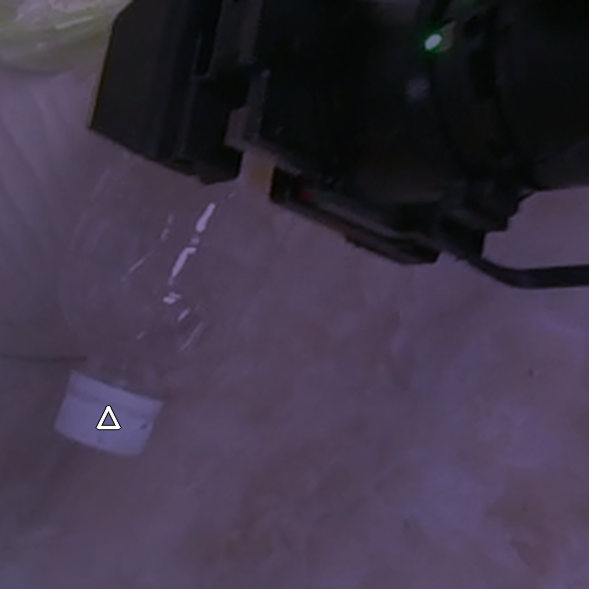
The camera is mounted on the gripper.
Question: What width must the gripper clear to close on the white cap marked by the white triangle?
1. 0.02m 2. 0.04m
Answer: 1

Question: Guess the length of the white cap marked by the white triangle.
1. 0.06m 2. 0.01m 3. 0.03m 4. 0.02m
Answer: 3

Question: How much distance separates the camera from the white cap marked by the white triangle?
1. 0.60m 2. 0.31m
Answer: 2

